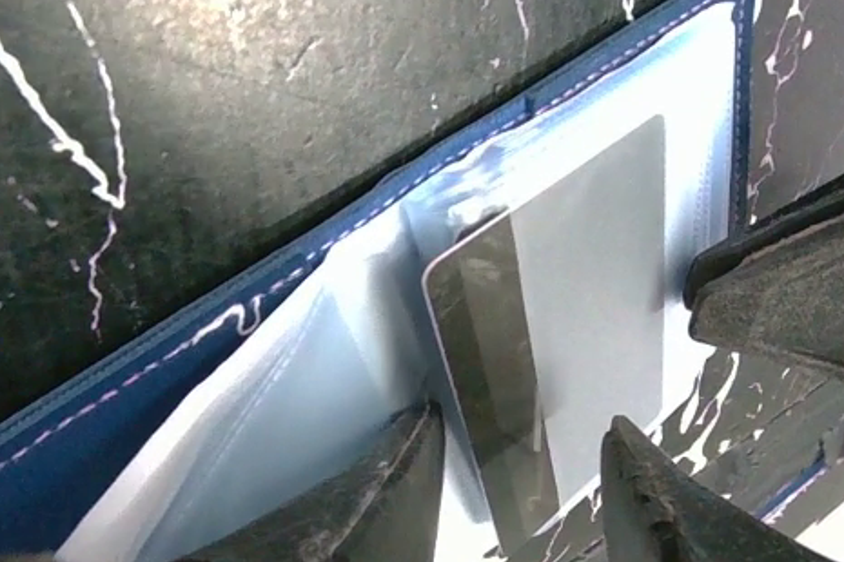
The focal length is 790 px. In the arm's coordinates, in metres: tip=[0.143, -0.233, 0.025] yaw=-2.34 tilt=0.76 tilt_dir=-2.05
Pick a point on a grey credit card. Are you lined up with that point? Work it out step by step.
Grey credit card: at (549, 287)
Spot straight below the gripper: (490, 404)
Error right in the picture ≈ 0.016 m
Error up in the picture ≈ 0.021 m
Picture right, in the arm's axes = (cos(yaw), sin(yaw)) = (cos(-2.34), sin(-2.34)) = (-0.696, -0.718)
Picture up, in the arm's axes = (-sin(yaw), cos(yaw)) = (0.718, -0.696)
Move = error right · picture right + error up · picture up = 0.016 · (-0.696, -0.718) + 0.021 · (0.718, -0.696) = (0.004, -0.026) m
Goal = tip + move = (0.143, -0.233) + (0.004, -0.026) = (0.147, -0.259) m
Length of the move = √(0.004² + (-0.026)²) = 0.026 m
Lined up (within 0.02 m)? 0.026 ≥ 0.02, so no
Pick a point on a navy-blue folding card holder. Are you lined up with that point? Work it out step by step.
Navy-blue folding card holder: at (4, 499)
Spot straight below the gripper: (490, 404)
Error right in the picture ≈ -0.075 m
Error up in the picture ≈ 0.029 m (measured parallel to the ground, though from here the point appears below the landing spot)
Picture right, in the arm's axes = (cos(yaw), sin(yaw)) = (cos(-2.34), sin(-2.34)) = (-0.696, -0.718)
Picture up, in the arm's axes = (-sin(yaw), cos(yaw)) = (0.718, -0.696)
Move = error right · picture right + error up · picture up = -0.075 · (-0.696, -0.718) + 0.029 · (0.718, -0.696) = (0.073, 0.034) m
Goal = tip + move = (0.143, -0.233) + (0.073, 0.034) = (0.216, -0.199) m
Length of the move = √(0.073² + 0.034²) = 0.081 m
Lined up (within 0.02 m)? 0.081 ≥ 0.02, so no
